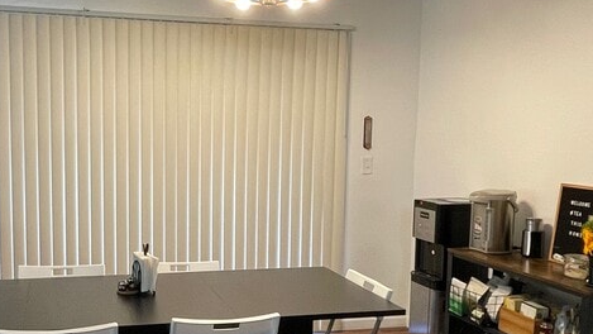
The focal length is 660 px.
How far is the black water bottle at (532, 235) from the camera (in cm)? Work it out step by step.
Endpoints: (533, 217), (531, 259)
True size ≈ 23.5 cm
Size in the image = √((533 − 531)² + (259 − 217)²) = 42 px
Distance from the camera = focal length × true size ÷ size in the image = 660 × 23.5 ÷ 42 = 369.3 cm
